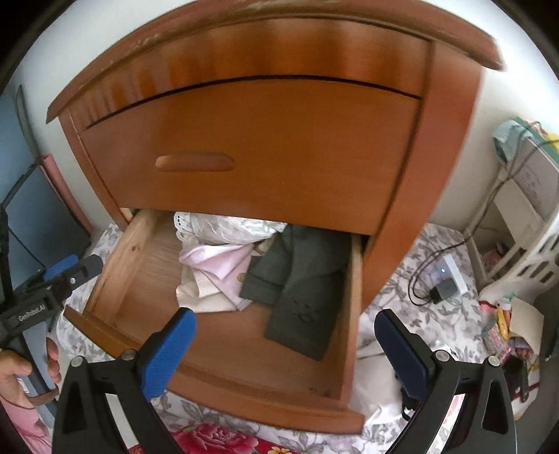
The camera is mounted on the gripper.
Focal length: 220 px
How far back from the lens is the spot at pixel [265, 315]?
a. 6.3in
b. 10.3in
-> b
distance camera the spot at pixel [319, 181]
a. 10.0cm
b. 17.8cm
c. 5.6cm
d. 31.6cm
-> b
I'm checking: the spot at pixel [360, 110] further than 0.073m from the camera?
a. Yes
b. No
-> a
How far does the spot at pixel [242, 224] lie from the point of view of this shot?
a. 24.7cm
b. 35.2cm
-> a
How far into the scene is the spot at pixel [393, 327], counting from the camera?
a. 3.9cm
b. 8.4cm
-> b
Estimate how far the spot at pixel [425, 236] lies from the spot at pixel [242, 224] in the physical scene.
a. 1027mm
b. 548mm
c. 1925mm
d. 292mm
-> b
